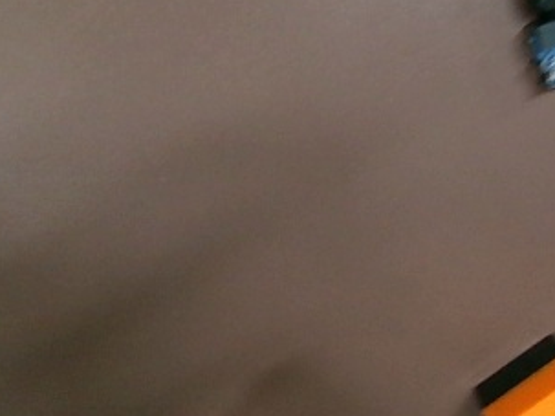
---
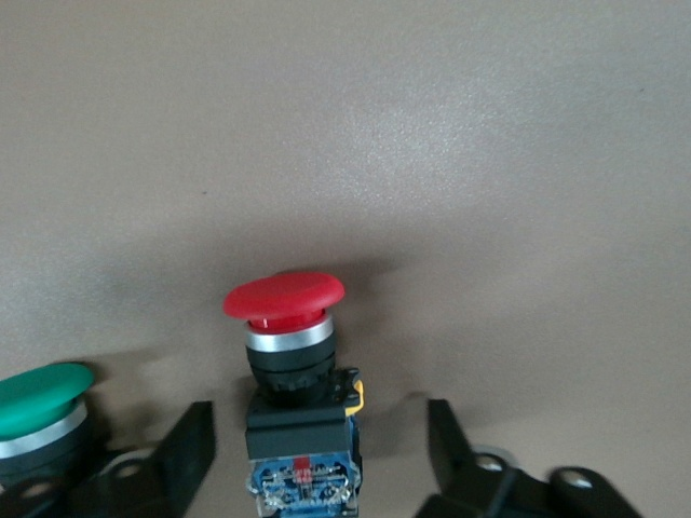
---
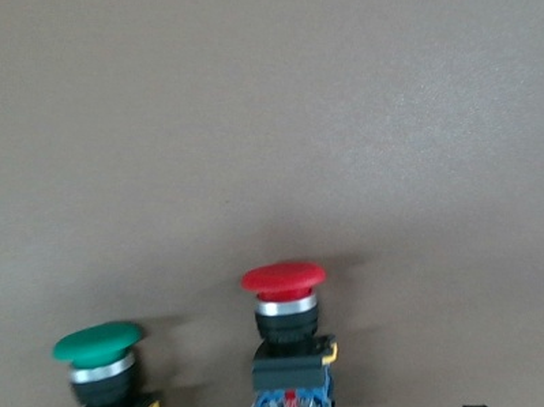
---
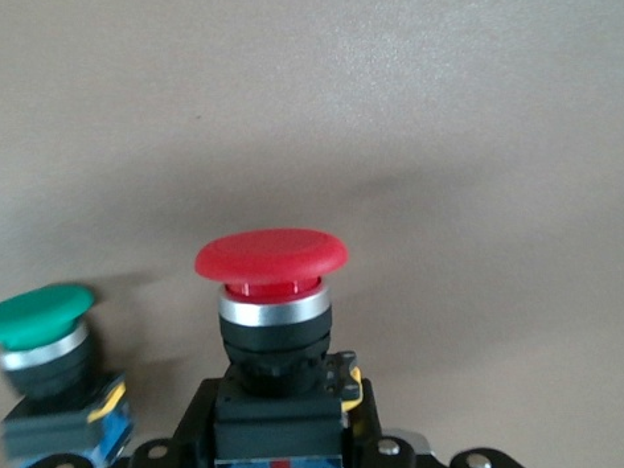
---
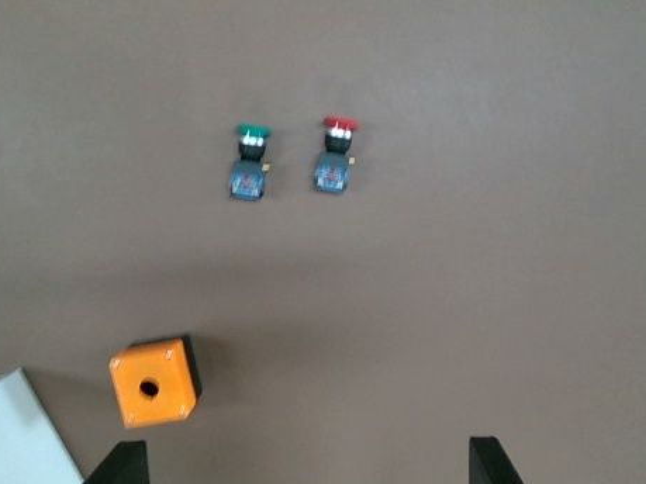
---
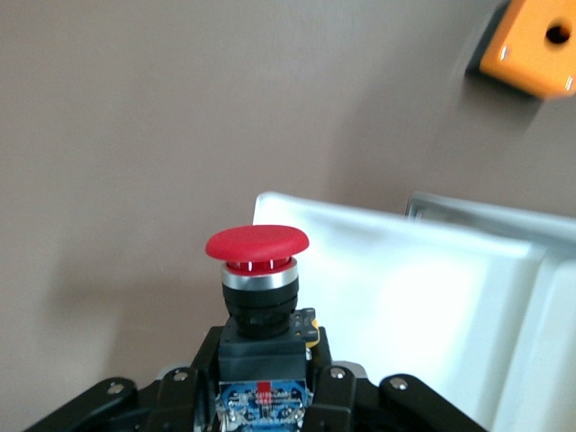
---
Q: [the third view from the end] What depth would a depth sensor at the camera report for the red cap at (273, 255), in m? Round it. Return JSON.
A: {"result_m": 0.13}
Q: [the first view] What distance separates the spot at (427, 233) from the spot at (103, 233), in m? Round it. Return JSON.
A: {"result_m": 0.21}
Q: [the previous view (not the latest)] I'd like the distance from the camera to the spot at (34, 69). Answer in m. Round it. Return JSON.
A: {"result_m": 0.62}
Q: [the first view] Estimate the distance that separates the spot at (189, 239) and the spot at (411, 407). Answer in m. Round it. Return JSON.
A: {"result_m": 0.20}
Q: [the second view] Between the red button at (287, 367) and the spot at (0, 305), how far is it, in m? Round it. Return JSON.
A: {"result_m": 0.12}
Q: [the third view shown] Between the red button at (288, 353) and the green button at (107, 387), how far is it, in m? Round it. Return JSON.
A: {"result_m": 0.09}
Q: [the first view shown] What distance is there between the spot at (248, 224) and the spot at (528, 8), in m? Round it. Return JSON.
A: {"result_m": 0.23}
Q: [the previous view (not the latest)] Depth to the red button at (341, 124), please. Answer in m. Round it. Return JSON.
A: {"result_m": 0.58}
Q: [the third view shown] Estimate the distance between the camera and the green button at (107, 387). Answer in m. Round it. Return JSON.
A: {"result_m": 0.26}
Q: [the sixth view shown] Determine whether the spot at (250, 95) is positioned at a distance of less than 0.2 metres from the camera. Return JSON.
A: {"result": false}
